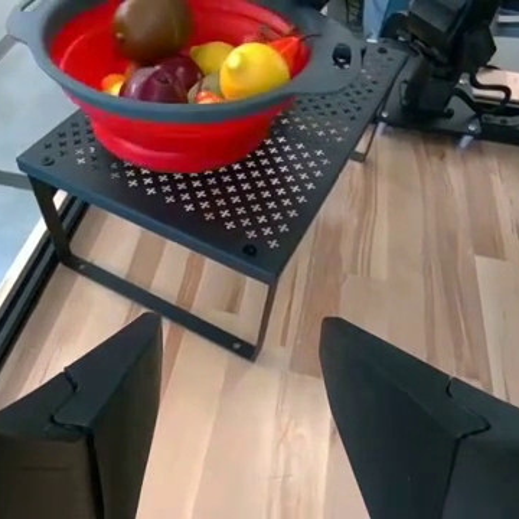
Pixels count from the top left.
(1) Is the fruit located at column 253, row 71 more than 0.03 m wide, edge to edge?
Solution: yes
(2) Which is nearer to us in this shot, the fruit located at column 253, row 71 or the yellow lemon located at column 208, row 55?
Solution: fruit
(3) Tell me the distance between the yellow lemon located at column 208, row 55 and the fruit located at column 253, row 71. Answer in meters. No need to be exact.
Solution: 0.10
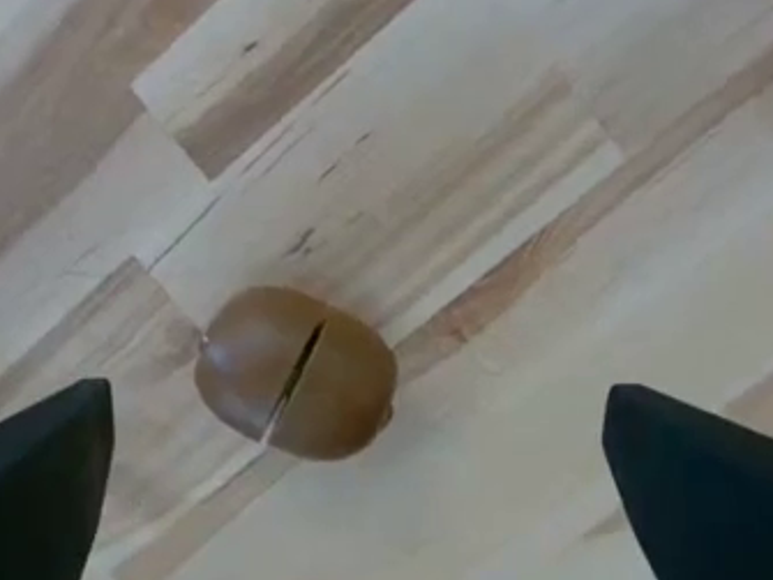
(4) Is the brown fruit more than 0.1 m wide, edge to edge?
Solution: no
